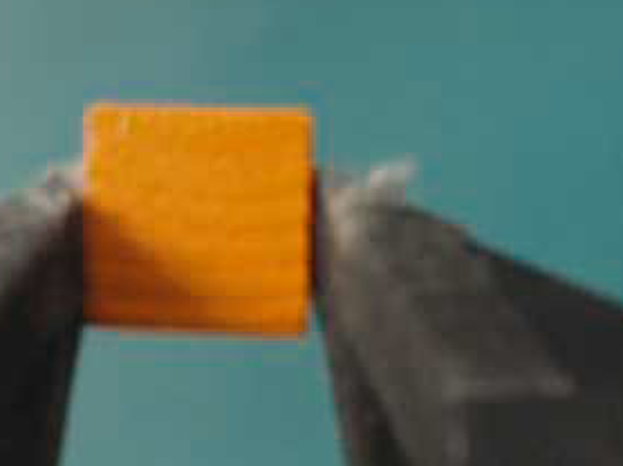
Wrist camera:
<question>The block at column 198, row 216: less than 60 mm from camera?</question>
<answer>no</answer>
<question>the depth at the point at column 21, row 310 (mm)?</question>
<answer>119 mm</answer>
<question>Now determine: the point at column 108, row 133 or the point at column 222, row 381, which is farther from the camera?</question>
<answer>the point at column 222, row 381</answer>
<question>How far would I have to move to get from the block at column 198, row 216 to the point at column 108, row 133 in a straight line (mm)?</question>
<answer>12 mm</answer>
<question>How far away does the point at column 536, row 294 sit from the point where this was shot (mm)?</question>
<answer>111 mm</answer>
